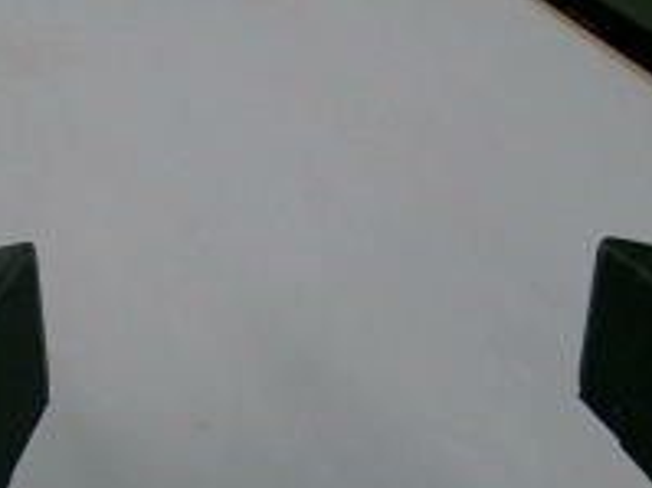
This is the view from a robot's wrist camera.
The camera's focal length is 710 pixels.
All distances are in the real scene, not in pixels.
How far does the point at <276, 112> sit from the point at <489, 106>? Answer: Estimated: 11.6 centimeters.
How far does the point at <63, 224> sit from the point at <93, 371>? Answer: Estimated: 5.0 centimeters.
How far does the point at <322, 185> sit from the point at <371, 162>? Answer: Estimated: 2.9 centimeters.
